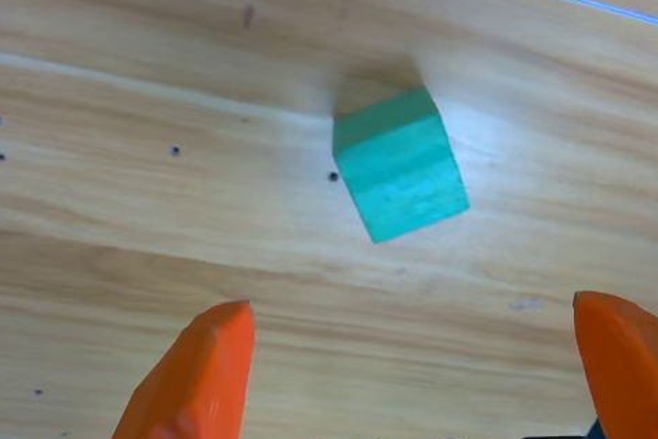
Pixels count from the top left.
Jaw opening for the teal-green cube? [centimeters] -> 3.9 centimetres
